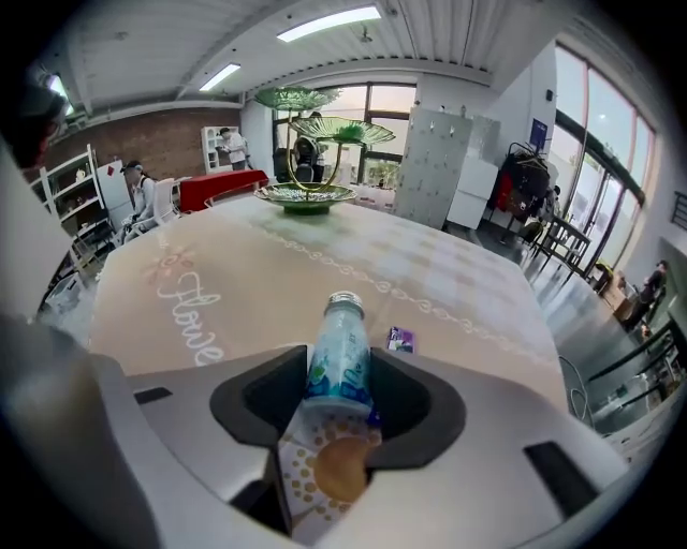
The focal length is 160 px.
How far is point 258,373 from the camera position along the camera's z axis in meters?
0.064

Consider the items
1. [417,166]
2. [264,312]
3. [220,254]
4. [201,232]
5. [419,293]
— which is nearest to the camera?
[264,312]

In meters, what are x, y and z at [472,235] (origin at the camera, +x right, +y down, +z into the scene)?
(1.950, -0.525, 1.974)

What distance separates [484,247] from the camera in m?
1.672

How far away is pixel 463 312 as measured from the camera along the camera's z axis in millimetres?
155

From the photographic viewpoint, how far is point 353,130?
213 mm

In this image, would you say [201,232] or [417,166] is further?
[417,166]

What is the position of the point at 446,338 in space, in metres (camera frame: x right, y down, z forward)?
(0.099, 0.063, 0.130)

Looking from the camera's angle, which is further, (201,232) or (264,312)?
(201,232)

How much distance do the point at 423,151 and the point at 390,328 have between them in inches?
111.44

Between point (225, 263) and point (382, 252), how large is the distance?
22.6 cm

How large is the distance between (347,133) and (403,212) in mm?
2693

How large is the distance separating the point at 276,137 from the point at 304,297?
5239mm

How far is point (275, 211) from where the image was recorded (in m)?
0.370

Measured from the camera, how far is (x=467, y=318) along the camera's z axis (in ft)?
0.485

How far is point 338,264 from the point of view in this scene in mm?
210

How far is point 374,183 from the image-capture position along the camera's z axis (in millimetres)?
3192
